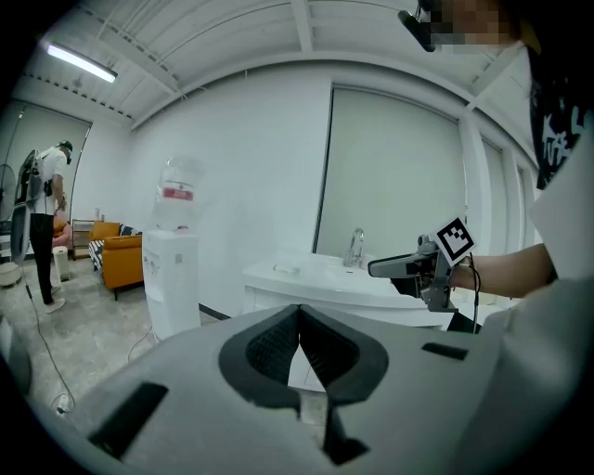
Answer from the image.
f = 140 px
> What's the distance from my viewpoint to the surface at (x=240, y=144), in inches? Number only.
42
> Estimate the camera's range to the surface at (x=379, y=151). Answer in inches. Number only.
40
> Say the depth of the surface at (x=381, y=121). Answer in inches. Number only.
39
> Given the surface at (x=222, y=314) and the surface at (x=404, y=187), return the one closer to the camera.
surface at (x=404, y=187)
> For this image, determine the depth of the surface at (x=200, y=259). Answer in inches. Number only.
45
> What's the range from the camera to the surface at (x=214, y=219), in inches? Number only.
44
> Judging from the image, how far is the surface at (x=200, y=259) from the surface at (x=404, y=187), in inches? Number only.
76
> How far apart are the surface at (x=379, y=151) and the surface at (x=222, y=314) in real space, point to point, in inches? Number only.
81
